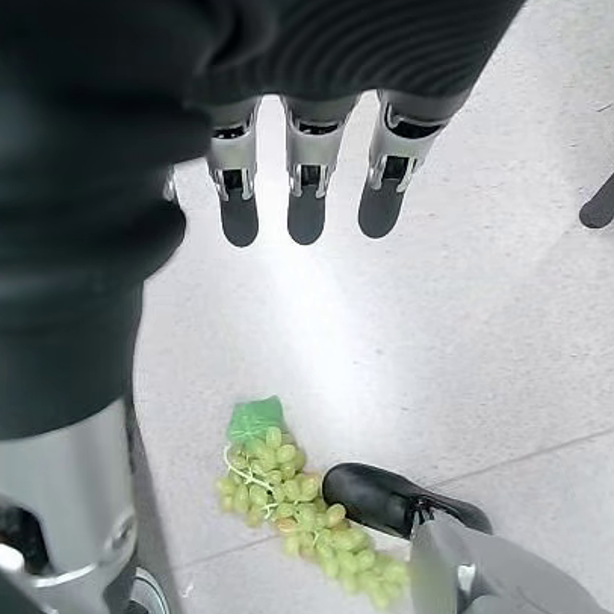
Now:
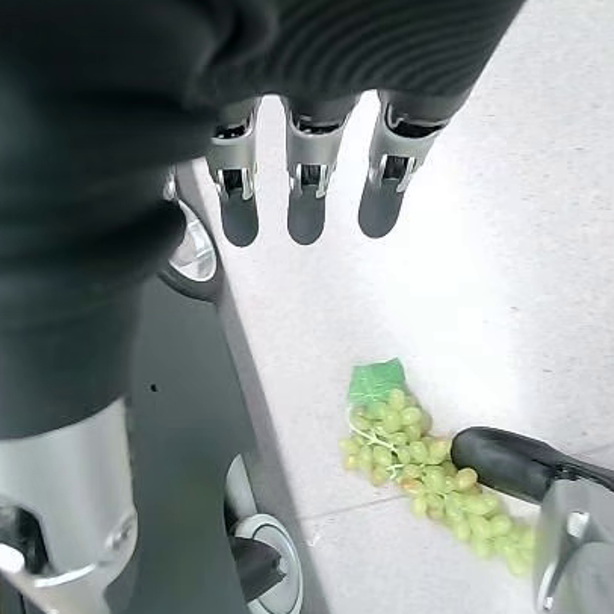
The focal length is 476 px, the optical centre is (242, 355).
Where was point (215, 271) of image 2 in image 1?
hidden
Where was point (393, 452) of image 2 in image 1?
[269, 491]
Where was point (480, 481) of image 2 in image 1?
[348, 516]
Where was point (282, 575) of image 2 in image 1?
out of view
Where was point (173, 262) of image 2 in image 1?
hidden
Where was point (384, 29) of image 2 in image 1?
on the gripper
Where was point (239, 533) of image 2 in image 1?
hidden
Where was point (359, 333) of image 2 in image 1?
[239, 370]
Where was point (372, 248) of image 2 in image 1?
[257, 288]
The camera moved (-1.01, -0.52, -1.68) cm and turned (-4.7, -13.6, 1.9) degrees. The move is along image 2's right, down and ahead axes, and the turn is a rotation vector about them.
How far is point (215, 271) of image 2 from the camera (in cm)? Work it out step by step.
Match in image 1: hidden, so can't triangulate
Depth: about 71.1 cm
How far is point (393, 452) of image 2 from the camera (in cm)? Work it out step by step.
Match in image 1: (269, 491)
Lens distortion: small
Corrected for the turn = (269, 491) rotated by (4.7, 13.6, -1.9) degrees = (388, 452)
Shift in x = 388 - 393 = -5 px, too small to triangulate
Depth: about 55.2 cm
